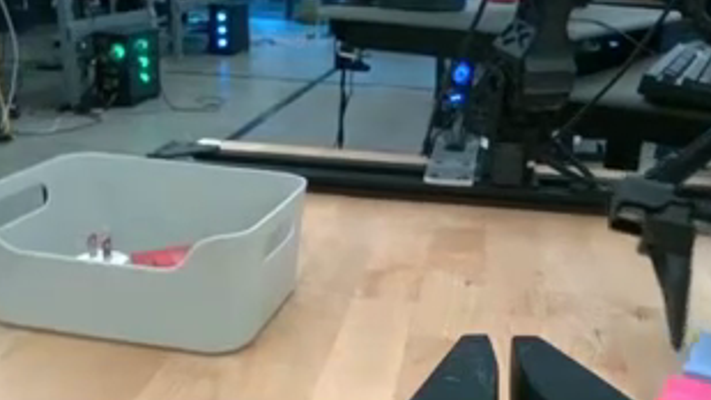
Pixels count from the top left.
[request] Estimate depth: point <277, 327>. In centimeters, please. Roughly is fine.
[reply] The depth is 53 centimeters.
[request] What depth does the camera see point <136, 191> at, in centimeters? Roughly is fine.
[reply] Somewhere near 62 centimeters.
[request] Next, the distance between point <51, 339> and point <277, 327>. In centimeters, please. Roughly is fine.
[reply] They're about 15 centimeters apart.
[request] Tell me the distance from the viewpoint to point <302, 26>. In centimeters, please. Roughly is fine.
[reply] Approximately 475 centimeters.
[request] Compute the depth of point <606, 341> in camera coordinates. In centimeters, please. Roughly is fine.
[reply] It's roughly 52 centimeters from the lens.
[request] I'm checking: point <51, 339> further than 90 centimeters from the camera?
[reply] no
